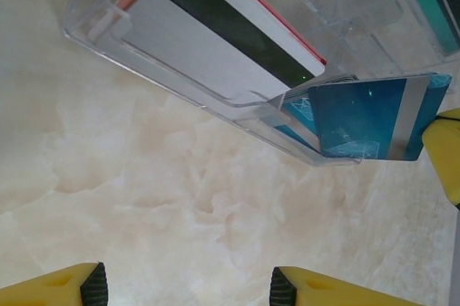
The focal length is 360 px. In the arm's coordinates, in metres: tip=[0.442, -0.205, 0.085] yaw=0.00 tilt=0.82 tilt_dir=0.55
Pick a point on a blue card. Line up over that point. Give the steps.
Blue card: at (375, 117)
Going straight down, the gripper lands at: (75, 228)
Error right in the picture ≈ 0.137 m
Error up in the picture ≈ 0.048 m
Picture right, in the arm's axes = (cos(yaw), sin(yaw)) = (cos(0.00), sin(0.00)) = (1.000, 0.000)
Picture up, in the arm's axes = (-sin(yaw), cos(yaw)) = (0.000, 1.000)
Move = error right · picture right + error up · picture up = 0.137 · (1.000, 0.000) + 0.048 · (0.000, 1.000) = (0.137, 0.048) m
Goal = tip + move = (0.442, -0.205) + (0.137, 0.048) = (0.579, -0.157) m
Distance to move = √(0.137² + 0.048²) = 0.145 m
Lined up before moving (within 0.02 m)? 0.145 ≥ 0.02, so no
